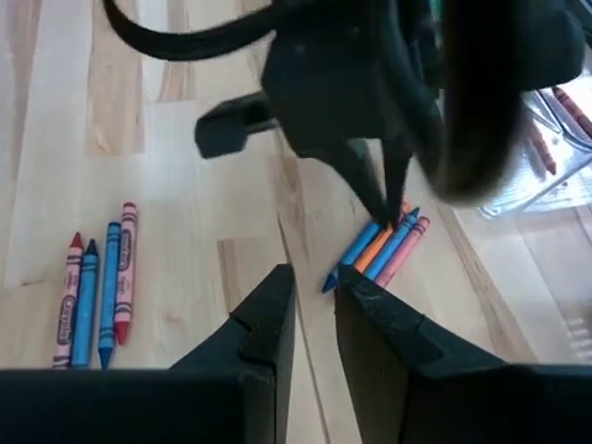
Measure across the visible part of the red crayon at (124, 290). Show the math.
Physical span ≈ 9.1 cm
Edge pixels: (121, 343), (131, 203)
Span in pixels = √((131 − 121)² + (343 − 203)²) = 140 px
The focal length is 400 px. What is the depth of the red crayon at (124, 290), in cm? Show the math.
Depth = focal length × physical span / span in pixels = 400 × 9.1 / 140 = 26.0 cm
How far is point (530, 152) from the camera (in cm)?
33.4
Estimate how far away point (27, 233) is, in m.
0.259
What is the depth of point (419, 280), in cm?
27.0
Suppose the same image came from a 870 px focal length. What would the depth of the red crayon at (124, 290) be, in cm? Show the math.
Depth = focal length × physical span / span in pixels = 870 × 9.1 / 140 = 56.5 cm
